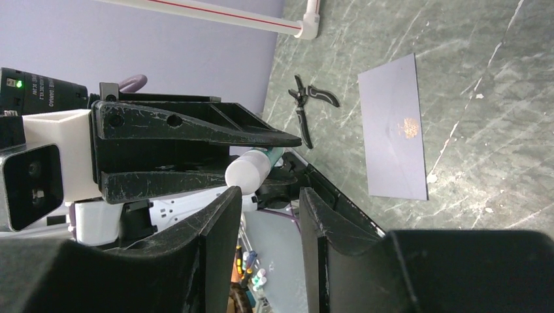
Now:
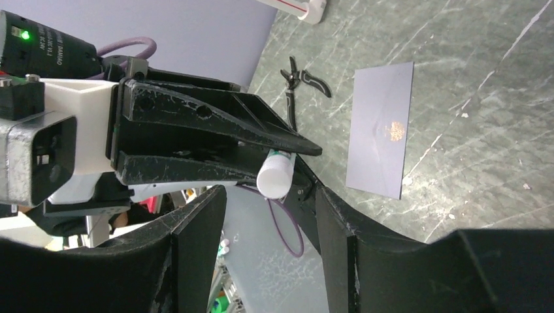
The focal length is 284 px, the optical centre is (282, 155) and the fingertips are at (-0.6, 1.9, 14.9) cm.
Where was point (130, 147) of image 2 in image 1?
[113, 168]
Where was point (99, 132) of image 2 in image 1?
[84, 158]
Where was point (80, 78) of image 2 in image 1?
[59, 110]
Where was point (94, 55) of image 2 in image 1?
[85, 94]
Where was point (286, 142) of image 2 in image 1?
[260, 137]
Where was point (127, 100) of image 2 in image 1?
[98, 121]
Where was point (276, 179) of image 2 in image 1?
[241, 170]
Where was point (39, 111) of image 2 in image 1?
[19, 142]
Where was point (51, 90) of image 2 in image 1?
[30, 124]
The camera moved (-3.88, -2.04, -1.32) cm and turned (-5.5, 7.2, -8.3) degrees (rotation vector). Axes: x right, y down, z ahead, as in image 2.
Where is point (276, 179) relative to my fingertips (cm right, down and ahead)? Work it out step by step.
Match in image 1: (241, 170)
Lens distortion: small
Corrected for the turn = (241, 170) rotated by (5.5, -7.2, 8.3) degrees = (204, 134)
Disparity in x = 204 − 276 = -72 px
Pixels from centre = 204 − 282 = -78 px
Depth = (focal length × move right − pixels from centre × move ahead) ÷ disparity = (284 × (-3.88) − (-78) × (-1.32)) ÷ (-72) = (-1101.92 − 102.96) ÷ (-72) = -1204.88 ÷ (-72) = 16.7 cm
Right of the camera = (x − centre x) × depth ÷ focal length = (276 − 282) × 16.7 ÷ 284 = -0.4 cm
Down from the camera = (y − centre y) × depth ÷ focal length = (179 − 155) × 16.7 ÷ 284 = 1.4 cm
Offset = (right, down, depth) − fingertips = (-0.4, 1.4, 16.7) − (-0.6, 1.9, 14.9) = (0.2, -0.5, 1.8) cm
Would the fingertips close on that exact spot? maybe
